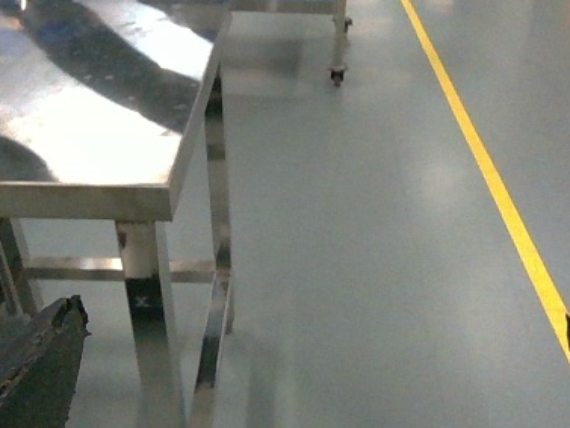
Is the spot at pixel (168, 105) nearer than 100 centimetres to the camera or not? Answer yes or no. Yes.
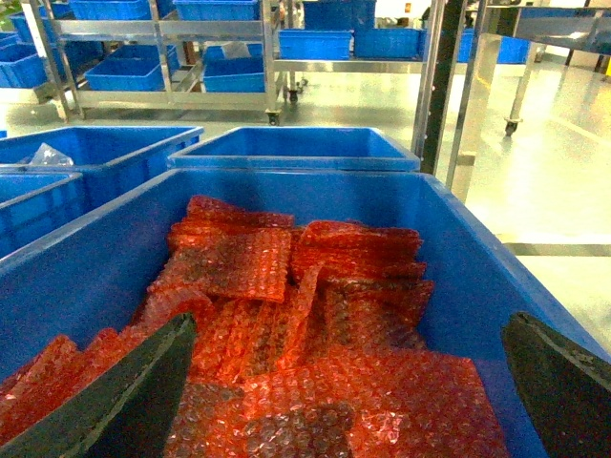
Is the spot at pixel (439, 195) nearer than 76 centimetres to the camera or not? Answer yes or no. Yes.
